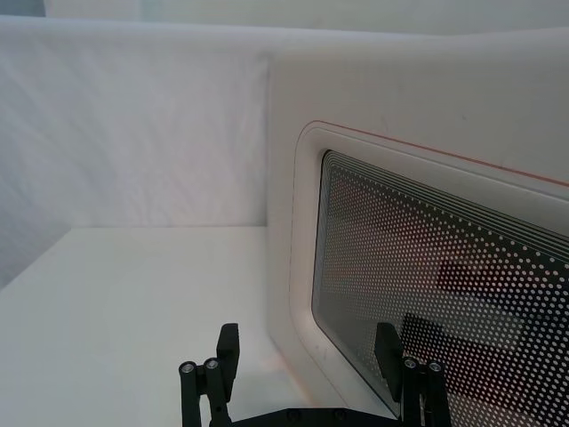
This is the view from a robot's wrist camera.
<question>Please report the distance between the lens and the point at (252,181).</question>
<answer>From the lens, the point at (252,181) is about 558 millimetres away.</answer>
<question>What distance separates the point at (318,158) from the point at (108,302)?</question>
<answer>The estimated distance from the point at (108,302) to the point at (318,158) is 309 millimetres.</answer>
<question>What's the distance to the point at (134,30) from the camera position?</question>
<answer>In this image, the depth of the point at (134,30) is roughly 452 millimetres.</answer>
